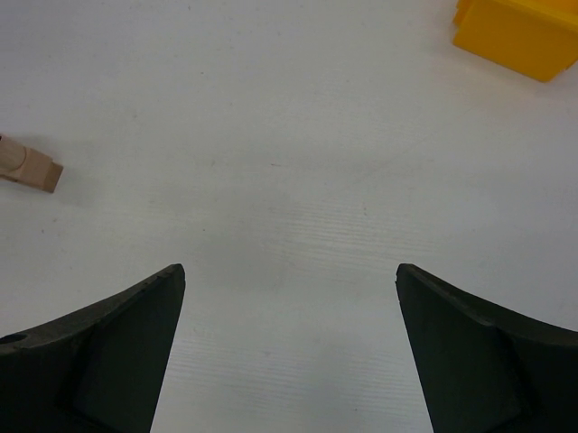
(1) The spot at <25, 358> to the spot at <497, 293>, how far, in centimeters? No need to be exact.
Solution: 34 cm.
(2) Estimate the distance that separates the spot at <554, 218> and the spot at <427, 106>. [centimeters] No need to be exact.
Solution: 15 cm.
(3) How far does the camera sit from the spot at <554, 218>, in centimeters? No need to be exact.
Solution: 32 cm.
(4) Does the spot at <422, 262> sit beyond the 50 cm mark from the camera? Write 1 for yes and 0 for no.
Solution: 0
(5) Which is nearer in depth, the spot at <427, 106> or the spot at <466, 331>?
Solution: The spot at <466, 331>.
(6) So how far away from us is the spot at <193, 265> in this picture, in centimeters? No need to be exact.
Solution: 33 cm.
